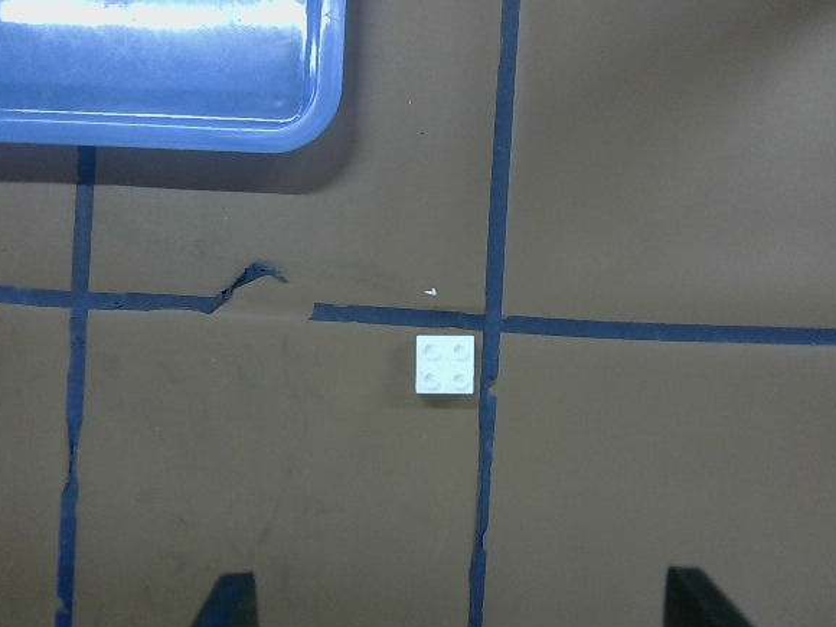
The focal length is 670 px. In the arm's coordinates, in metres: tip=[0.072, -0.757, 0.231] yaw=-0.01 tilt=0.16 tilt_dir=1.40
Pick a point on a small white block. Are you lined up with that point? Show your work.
Small white block: at (444, 359)
Going straight down, the gripper lands at: (421, 465)
Error right in the image ≈ 0.013 m
Error up in the image ≈ 0.060 m
Image right, in the arm's axes = (cos(yaw), sin(yaw)) = (cos(-0.01), sin(-0.01)) = (1.000, -0.010)
Image up, in the arm's axes = (-sin(yaw), cos(yaw)) = (0.010, 1.000)
Move = error right · image right + error up · image up = 0.013 · (1.000, -0.010) + 0.060 · (0.010, 1.000) = (0.014, 0.060) m
Goal = tip + move = (0.072, -0.757) + (0.014, 0.060) = (0.086, -0.697) m
Distance to move = √(0.014² + 0.060²) = 0.062 m
Lined up (within 0.02 m)? 0.062 ≥ 0.02, so no
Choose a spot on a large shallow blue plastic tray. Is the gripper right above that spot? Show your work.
Large shallow blue plastic tray: at (224, 75)
Going straight down, the gripper lands at: (421, 465)
Error right in the image ≈ -0.108 m
Error up in the image ≈ 0.226 m
Image right, in the arm's axes = (cos(yaw), sin(yaw)) = (cos(-0.01), sin(-0.01)) = (1.000, -0.010)
Image up, in the arm's axes = (-sin(yaw), cos(yaw)) = (0.010, 1.000)
Move = error right · image right + error up · image up = -0.108 · (1.000, -0.010) + 0.226 · (0.010, 1.000) = (-0.106, 0.227) m
Goal = tip + move = (0.072, -0.757) + (-0.106, 0.227) = (-0.034, -0.530) m
Distance to move = √((-0.106)² + 0.227²) = 0.251 m
Lined up (within 0.02 m)? 0.251 ≥ 0.02, so no
